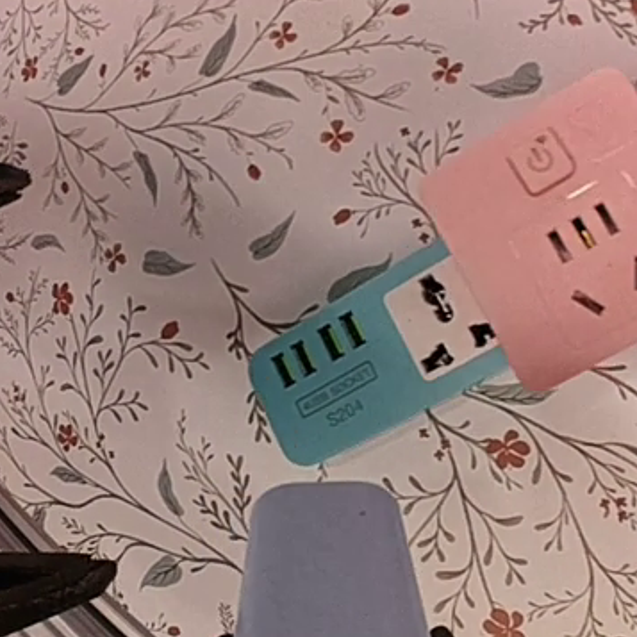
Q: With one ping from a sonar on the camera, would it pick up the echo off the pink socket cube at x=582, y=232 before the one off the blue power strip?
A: yes
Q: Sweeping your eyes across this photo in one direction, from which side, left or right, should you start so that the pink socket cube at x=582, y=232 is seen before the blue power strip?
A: right
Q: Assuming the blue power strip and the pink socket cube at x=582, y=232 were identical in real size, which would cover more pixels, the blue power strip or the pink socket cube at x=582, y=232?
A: the pink socket cube
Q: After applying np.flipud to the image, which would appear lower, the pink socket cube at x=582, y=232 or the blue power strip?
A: the pink socket cube
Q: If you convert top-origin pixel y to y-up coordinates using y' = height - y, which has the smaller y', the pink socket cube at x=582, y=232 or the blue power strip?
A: the blue power strip
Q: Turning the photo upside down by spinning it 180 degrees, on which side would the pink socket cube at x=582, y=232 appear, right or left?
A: left
